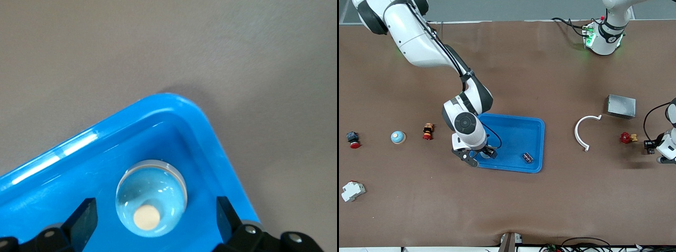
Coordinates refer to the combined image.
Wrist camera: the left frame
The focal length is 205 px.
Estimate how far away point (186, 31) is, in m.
0.175
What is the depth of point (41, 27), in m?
0.179
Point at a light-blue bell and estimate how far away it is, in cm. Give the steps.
Pixel: (151, 198)
Opposite edges: (151, 159), (151, 237)
Size in the image = 237 - 159 = 78 px
Real size: about 6.3 cm
Depth = focal length * real size / size in the image = 205 * 6.3 / 78 = 16.6 cm
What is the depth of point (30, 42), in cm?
18.1
